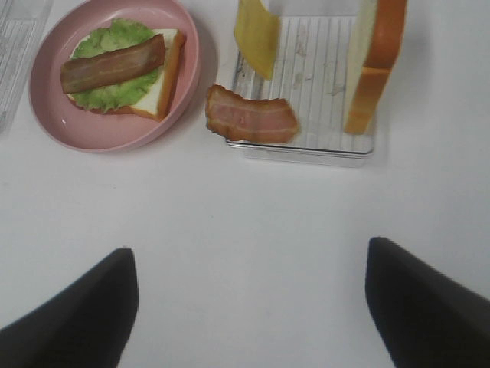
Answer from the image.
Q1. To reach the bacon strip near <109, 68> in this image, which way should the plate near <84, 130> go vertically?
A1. up

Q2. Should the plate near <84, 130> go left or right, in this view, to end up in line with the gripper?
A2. right

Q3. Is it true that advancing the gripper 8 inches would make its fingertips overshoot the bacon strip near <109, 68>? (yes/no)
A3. no

